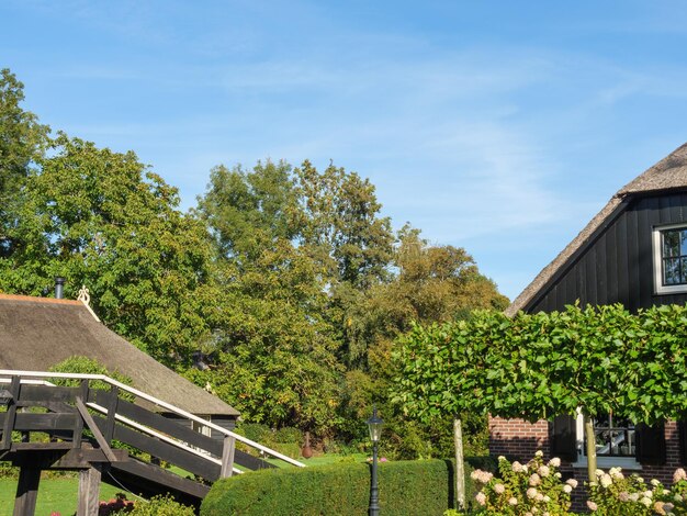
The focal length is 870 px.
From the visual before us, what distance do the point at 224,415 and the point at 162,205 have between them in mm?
11285

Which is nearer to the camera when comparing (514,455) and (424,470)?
(424,470)

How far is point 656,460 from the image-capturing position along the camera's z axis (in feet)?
57.7

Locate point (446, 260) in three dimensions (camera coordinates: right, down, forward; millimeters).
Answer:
(6314, 169, 53594)

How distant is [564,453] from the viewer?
18.7m

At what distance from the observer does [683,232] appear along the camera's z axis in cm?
1808

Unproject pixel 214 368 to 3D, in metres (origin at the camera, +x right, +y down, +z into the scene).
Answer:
(-7.64, 6.54, 51.62)

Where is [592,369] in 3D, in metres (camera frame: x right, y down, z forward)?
(4.10, 1.84, 14.37)

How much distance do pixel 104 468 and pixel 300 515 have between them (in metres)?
3.05

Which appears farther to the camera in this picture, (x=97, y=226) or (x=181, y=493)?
(x=97, y=226)

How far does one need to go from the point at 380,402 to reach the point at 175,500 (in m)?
25.7

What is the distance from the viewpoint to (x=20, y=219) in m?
46.1

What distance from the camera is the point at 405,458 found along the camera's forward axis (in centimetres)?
3528

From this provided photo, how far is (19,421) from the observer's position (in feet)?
39.7

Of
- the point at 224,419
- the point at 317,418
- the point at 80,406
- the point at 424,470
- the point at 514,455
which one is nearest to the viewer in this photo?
the point at 80,406

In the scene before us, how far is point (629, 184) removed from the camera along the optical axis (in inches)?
734

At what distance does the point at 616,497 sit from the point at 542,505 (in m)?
1.10

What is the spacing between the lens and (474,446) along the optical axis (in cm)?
3306

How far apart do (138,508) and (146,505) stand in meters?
0.20

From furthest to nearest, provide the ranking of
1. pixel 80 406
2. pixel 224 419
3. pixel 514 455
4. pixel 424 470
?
1. pixel 224 419
2. pixel 514 455
3. pixel 424 470
4. pixel 80 406

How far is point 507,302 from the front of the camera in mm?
56219

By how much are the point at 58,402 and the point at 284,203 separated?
52155 millimetres

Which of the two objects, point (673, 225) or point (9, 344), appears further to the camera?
point (9, 344)
